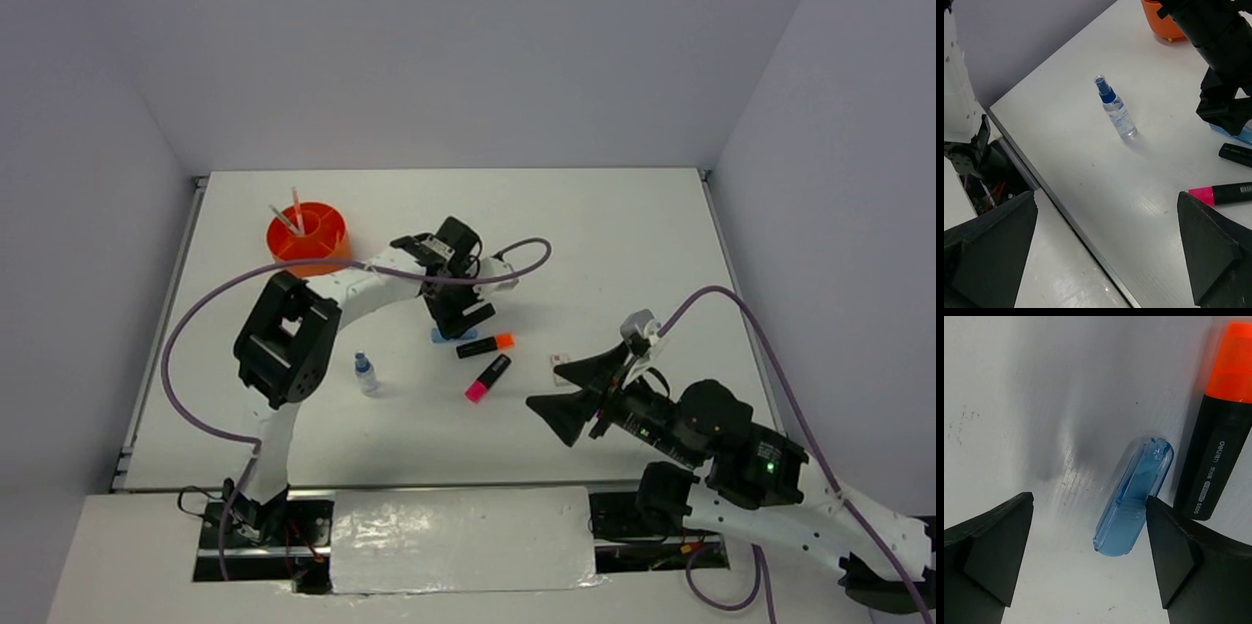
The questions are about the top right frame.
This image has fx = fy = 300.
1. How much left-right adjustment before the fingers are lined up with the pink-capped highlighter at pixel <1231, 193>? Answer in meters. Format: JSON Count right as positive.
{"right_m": 0.15}
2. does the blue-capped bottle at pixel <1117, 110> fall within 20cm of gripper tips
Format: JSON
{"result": false}
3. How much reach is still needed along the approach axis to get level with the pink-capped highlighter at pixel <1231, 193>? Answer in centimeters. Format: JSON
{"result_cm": 13}
